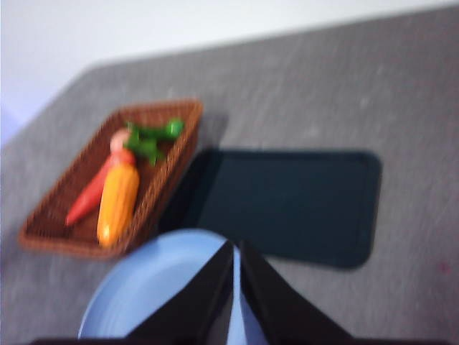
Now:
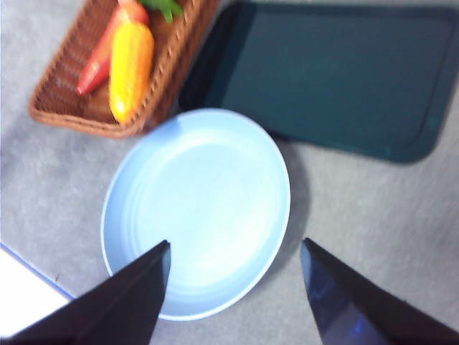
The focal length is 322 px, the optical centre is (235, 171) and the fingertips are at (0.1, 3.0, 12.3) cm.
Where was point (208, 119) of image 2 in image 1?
[185, 240]
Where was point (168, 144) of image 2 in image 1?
[146, 264]
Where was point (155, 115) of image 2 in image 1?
[138, 237]
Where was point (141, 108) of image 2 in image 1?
[125, 233]
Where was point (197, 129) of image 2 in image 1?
[174, 249]
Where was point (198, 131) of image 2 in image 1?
[175, 250]
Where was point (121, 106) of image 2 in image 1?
[107, 231]
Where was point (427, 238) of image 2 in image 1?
[376, 333]
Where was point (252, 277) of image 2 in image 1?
out of view
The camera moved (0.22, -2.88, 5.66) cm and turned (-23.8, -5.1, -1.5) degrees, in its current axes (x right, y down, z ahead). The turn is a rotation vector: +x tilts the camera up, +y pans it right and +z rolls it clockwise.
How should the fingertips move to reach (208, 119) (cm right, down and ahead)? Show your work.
Same point in image 1: (185, 240)
Lens distortion: small
Corrected for the turn = (185, 240) rotated by (23.8, 5.1, 1.5) degrees = (214, 103)
Shift in y = 103 - 119 = -16 px
Pixels from centre = 103 - 171 = -68 px
Depth = (focal length * move down - pixels from centre * move ahead) / shift = (322 * (-2.88) - (-68) * 5.66) / (-16) = (-927.36 - (-384.88)) / (-16) = -542.48 / (-16) = 33.9 cm
Right of the camera = (x - centre x) * depth / focal length = (208 - 235) * 33.9 / 322 = -2.8 cm
Down from the camera = (y - centre y) * depth / focal length = (119 - 171) * 33.9 / 322 = -5.5 cm
From the fingertips = (right, down, depth) - fingertips = (-2.8, -5.5, 33.9) - (0.1, 3.0, 12.3) = (-2.9, -8.5, 21.6) cm
If I closed now, would that point be between the fingertips? no
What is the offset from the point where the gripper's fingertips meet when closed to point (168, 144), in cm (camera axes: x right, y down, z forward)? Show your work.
Same point in image 1: (146, 264)
Lens distortion: small
Corrected for the turn = (146, 264) rotated by (23.8, 5.1, 1.5) degrees = (178, 125)
Shift in y = 125 - 144 = -19 px
Pixels from centre = 125 - 171 = -46 px
Depth = (focal length * move down - pixels from centre * move ahead) / shift = (322 * (-2.88) - (-46) * 5.66) / (-19) = (-927.36 - (-260.36)) / (-19) = -667 / (-19) = 35.1 cm
Right of the camera = (x - centre x) * depth / focal length = (168 - 235) * 35.1 / 322 = -7.3 cm
Down from the camera = (y - centre y) * depth / focal length = (144 - 171) * 35.1 / 322 = -2.9 cm
From the fingertips = (right, down, depth) - fingertips = (-7.3, -2.9, 35.1) - (0.1, 3.0, 12.3) = (-7.4, -5.9, 22.8) cm
If I closed now, would that point be between the fingertips? no
